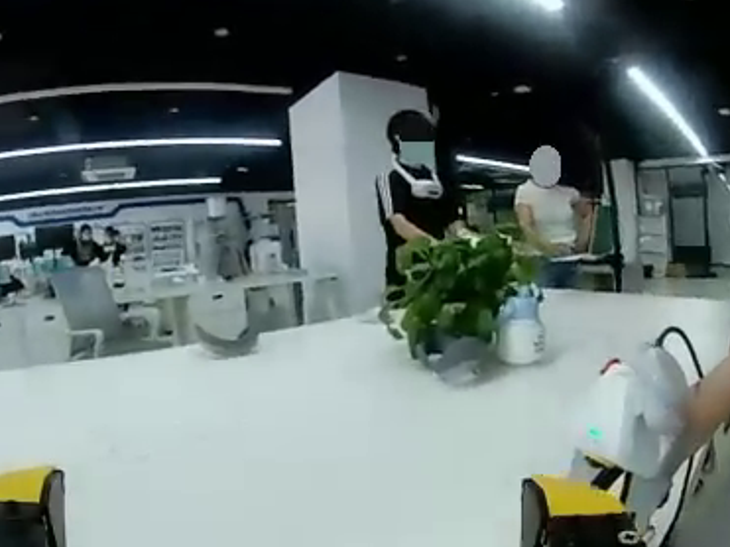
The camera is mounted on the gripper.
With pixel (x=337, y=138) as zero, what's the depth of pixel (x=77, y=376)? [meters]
-2.34 m

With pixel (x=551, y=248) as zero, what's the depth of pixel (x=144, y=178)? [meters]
2.24 m

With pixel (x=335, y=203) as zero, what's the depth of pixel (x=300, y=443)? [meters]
-2.72 m

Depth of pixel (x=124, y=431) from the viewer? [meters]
0.55 m

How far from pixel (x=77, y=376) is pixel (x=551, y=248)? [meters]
2.04 m

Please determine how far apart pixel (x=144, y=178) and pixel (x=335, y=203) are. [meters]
2.52 m

